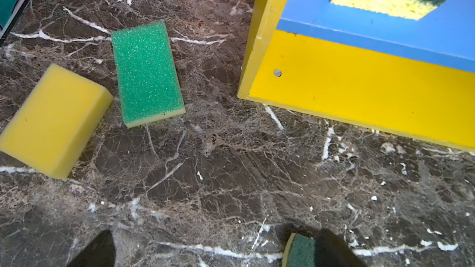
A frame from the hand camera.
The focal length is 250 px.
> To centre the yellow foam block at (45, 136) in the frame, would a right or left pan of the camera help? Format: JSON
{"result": "left"}
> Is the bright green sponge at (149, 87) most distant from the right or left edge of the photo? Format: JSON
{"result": "right"}
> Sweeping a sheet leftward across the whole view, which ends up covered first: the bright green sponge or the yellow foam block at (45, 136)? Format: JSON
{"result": "the bright green sponge"}
